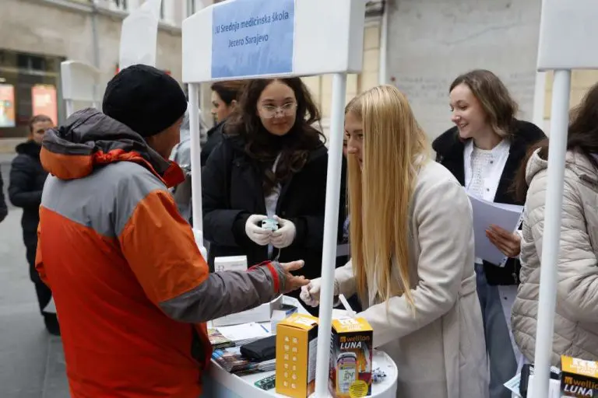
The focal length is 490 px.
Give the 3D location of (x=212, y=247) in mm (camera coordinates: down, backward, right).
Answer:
(241, -2428, -430)

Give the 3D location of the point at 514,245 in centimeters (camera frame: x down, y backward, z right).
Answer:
(16, -172, 76)

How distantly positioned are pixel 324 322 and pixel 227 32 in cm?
91

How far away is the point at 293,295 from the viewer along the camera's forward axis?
2.26 meters

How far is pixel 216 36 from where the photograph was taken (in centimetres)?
158

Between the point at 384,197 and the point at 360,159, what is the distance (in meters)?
0.21

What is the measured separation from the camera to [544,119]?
5.48 metres

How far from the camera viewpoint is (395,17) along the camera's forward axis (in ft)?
21.0

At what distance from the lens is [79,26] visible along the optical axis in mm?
10000

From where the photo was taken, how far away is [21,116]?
9875 millimetres

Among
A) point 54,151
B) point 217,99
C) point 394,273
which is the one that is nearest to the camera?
point 54,151

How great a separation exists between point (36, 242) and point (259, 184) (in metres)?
2.33

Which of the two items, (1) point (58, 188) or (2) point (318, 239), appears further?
(2) point (318, 239)

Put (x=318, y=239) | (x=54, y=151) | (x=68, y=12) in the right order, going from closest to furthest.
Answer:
(x=54, y=151), (x=318, y=239), (x=68, y=12)

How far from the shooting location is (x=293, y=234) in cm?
201

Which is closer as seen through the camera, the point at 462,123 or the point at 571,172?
the point at 571,172

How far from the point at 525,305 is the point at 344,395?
0.62m

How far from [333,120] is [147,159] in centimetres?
46

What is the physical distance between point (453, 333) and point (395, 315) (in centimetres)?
18

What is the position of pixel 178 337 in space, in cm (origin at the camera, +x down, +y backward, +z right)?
(35, -122, -30)

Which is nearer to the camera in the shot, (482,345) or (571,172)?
(571,172)

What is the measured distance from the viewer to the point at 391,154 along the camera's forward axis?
1342 millimetres

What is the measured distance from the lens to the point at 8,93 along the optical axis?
9523 mm
